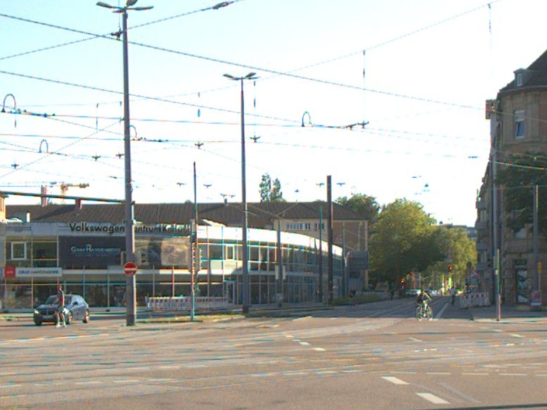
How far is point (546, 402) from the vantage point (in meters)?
18.2

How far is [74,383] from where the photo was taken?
810 inches

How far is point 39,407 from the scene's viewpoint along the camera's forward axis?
16.4 metres

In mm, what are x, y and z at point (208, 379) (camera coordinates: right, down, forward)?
(-1139, 2909, 21290)

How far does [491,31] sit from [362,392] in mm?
12825

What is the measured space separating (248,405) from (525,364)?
10.3 meters

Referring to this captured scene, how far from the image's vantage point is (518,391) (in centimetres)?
1985

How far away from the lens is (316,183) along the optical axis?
49.5m

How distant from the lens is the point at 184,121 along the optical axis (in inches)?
1138

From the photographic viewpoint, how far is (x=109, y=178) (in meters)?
50.9

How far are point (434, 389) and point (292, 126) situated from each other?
38.2 feet

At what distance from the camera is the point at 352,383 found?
20.6m

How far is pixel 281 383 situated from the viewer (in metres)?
20.8

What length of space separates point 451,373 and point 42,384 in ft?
25.2

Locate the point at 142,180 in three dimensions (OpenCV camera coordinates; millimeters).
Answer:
(-5445, -969, 50805)

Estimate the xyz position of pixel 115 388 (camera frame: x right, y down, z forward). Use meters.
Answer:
(-2.56, 2.82, 19.58)
